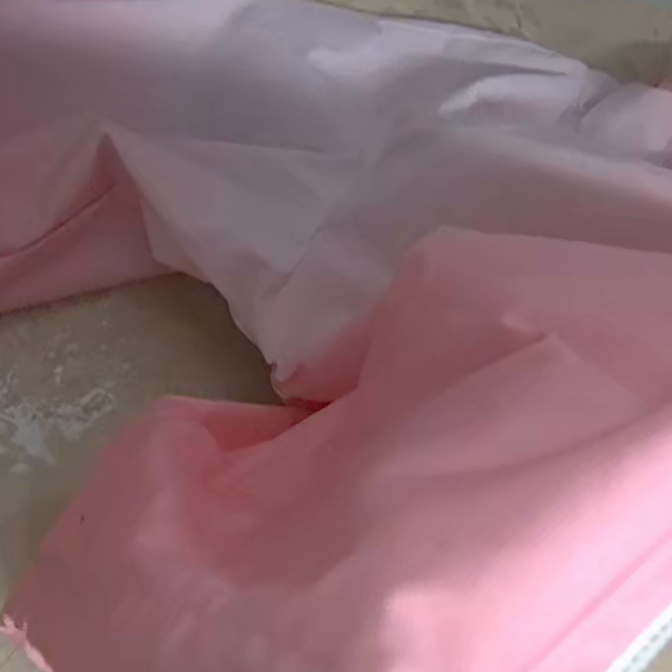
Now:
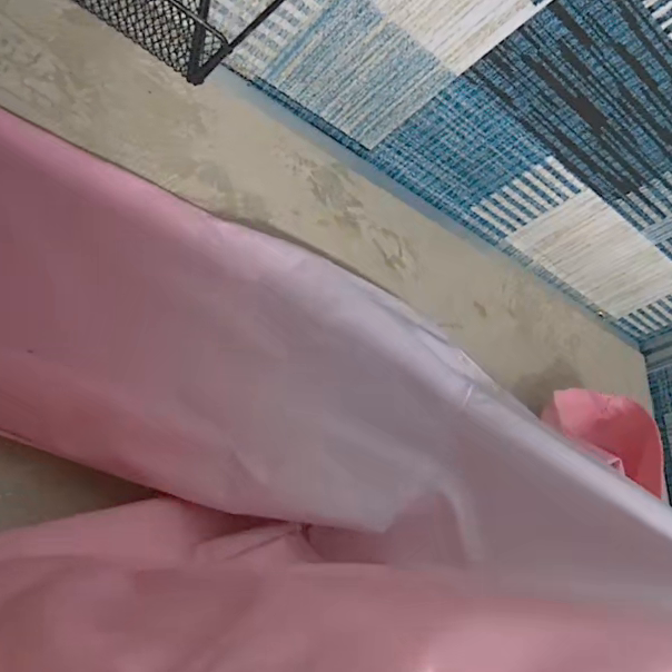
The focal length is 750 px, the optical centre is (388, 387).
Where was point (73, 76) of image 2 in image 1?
out of view
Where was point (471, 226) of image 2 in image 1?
out of view
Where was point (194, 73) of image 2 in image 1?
out of view
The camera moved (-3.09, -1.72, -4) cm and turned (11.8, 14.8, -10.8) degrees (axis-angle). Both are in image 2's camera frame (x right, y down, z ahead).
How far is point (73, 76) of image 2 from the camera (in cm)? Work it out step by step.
Same point in image 1: out of view, so can't triangulate
Estimated depth ≈ 48.5 cm
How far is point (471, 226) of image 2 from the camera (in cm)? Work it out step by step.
Same point in image 1: out of view, so can't triangulate
Estimated depth ≈ 82.2 cm
